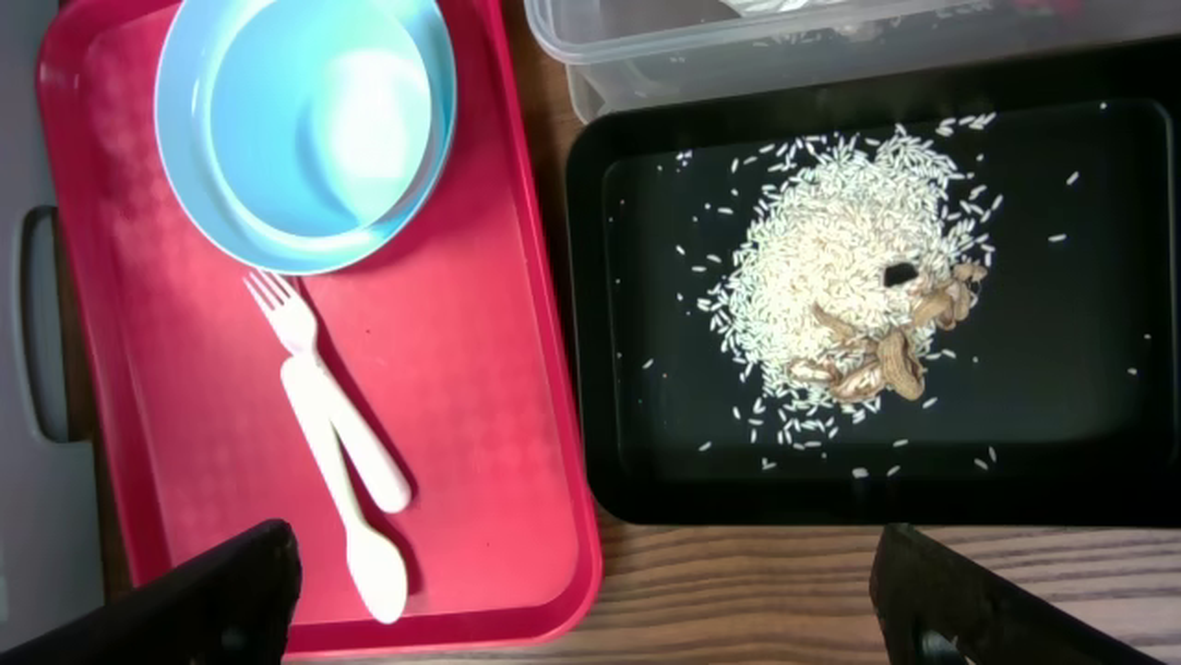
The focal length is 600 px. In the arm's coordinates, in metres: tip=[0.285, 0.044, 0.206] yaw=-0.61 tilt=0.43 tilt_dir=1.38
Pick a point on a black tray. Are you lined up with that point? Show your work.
Black tray: at (1073, 322)
Spot straight below the gripper: (665, 386)
Error right in the image ≈ 0.179 m
Error up in the image ≈ 0.034 m
Image right, in the arm's axes = (cos(yaw), sin(yaw)) = (cos(-0.61), sin(-0.61)) = (0.820, -0.573)
Image up, in the arm's axes = (-sin(yaw), cos(yaw)) = (0.573, 0.820)
Move = error right × image right + error up × image up = 0.179 × (0.820, -0.573) + 0.034 × (0.573, 0.820) = (0.166, -0.075) m
Goal = tip + move = (0.285, 0.044) + (0.166, -0.075) = (0.451, -0.031) m
Length of the move = √(0.166² + (-0.075)²) = 0.182 m
Lined up (within 0.02 m)? 0.182 ≥ 0.02, so no
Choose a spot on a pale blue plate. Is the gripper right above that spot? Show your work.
Pale blue plate: at (255, 146)
Spot straight below the gripper: (665, 386)
Error right in the image ≈ -0.224 m
Error up in the image ≈ 0.128 m
Image right, in the arm's axes = (cos(yaw), sin(yaw)) = (cos(-0.61), sin(-0.61)) = (0.820, -0.573)
Image up, in the arm's axes = (-sin(yaw), cos(yaw)) = (0.573, 0.820)
Move = error right × image right + error up × image up = -0.224 × (0.820, -0.573) + 0.128 × (0.573, 0.820) = (-0.110, 0.233) m
Goal = tip + move = (0.285, 0.044) + (-0.110, 0.233) = (0.175, 0.277) m
Length of the move = √((-0.110)² + 0.233²) = 0.258 m
Lined up (within 0.02 m)? 0.258 ≥ 0.02, so no
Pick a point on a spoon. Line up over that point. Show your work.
Spoon: at (375, 556)
Spot straight below the gripper: (665, 386)
Error right in the image ≈ -0.160 m
Error up in the image ≈ -0.100 m
Image right, in the arm's axes = (cos(yaw), sin(yaw)) = (cos(-0.61), sin(-0.61)) = (0.820, -0.573)
Image up, in the arm's axes = (-sin(yaw), cos(yaw)) = (0.573, 0.820)
Move = error right × image right + error up × image up = -0.160 × (0.820, -0.573) + (-0.100) × (0.573, 0.820) = (-0.188, 0.010) m
Goal = tip + move = (0.285, 0.044) + (-0.188, 0.010) = (0.097, 0.054) m
Length of the move = √((-0.188)² + 0.010²) = 0.188 m
Lined up already (within 0.02 m)? 0.188 ≥ 0.02, so no
